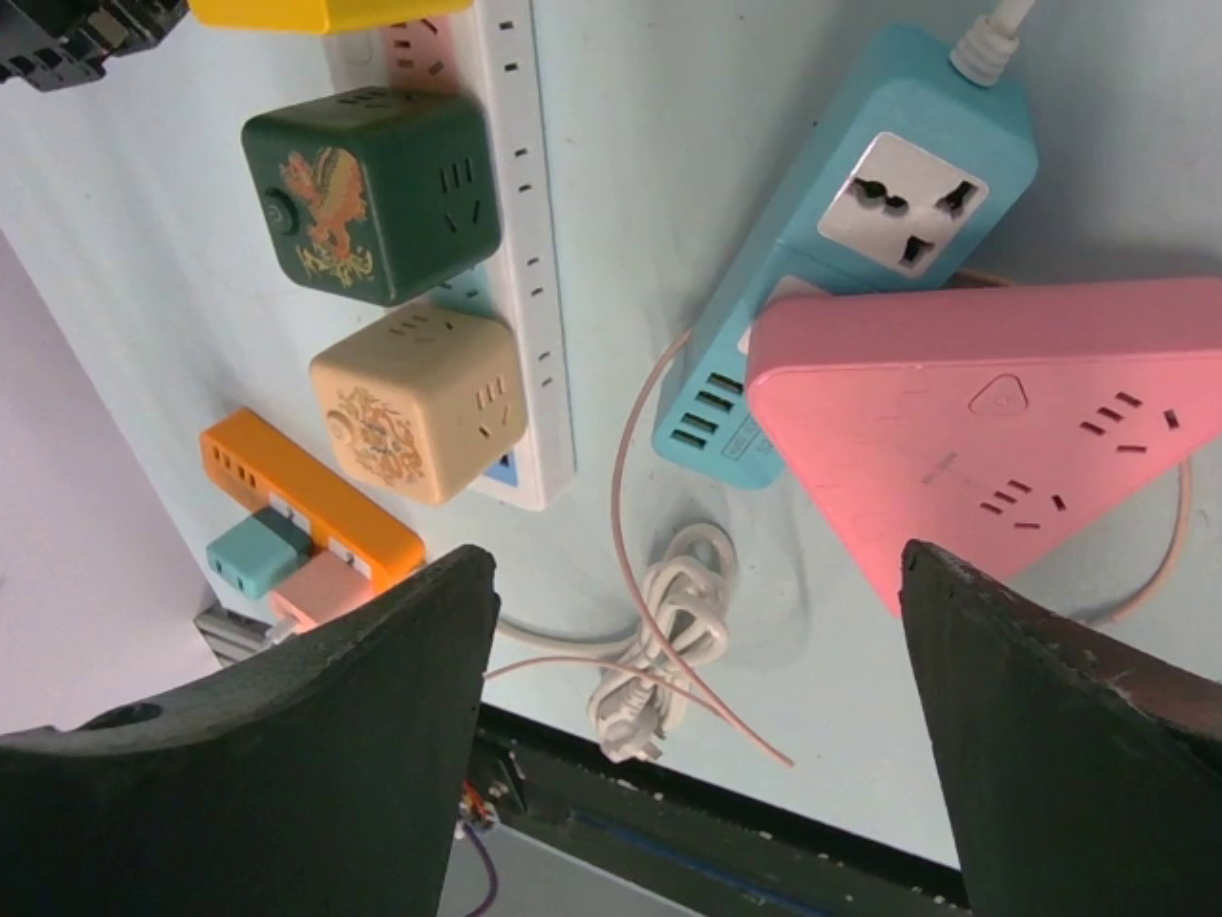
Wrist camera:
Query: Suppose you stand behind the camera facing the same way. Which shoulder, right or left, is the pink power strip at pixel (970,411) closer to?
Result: right
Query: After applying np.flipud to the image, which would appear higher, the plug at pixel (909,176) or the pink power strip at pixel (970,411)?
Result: the pink power strip
